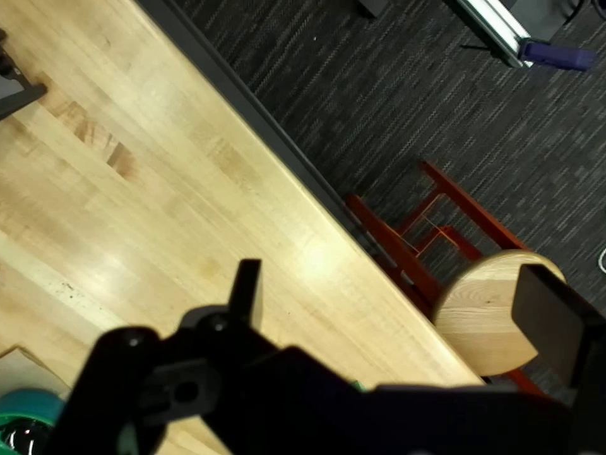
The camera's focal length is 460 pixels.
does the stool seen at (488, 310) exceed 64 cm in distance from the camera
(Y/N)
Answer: Y
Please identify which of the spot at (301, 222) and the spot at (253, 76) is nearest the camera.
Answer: the spot at (301, 222)
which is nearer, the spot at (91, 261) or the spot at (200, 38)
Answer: the spot at (91, 261)
